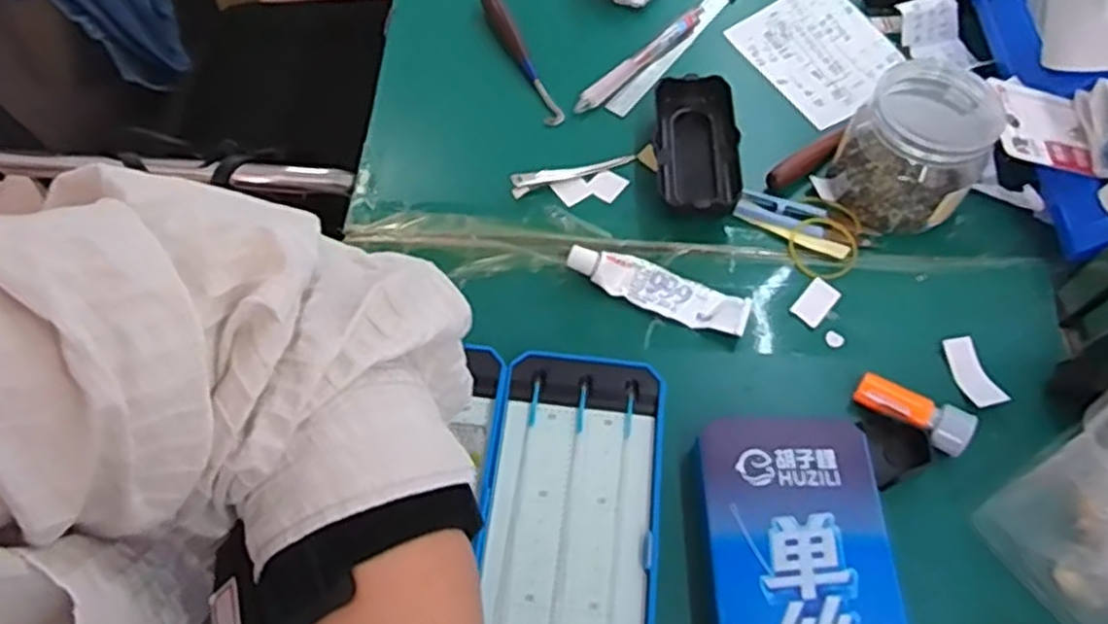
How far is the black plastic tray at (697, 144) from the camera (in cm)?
49.8
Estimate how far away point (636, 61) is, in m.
0.549
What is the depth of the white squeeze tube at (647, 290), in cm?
44.7
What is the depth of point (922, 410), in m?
0.402
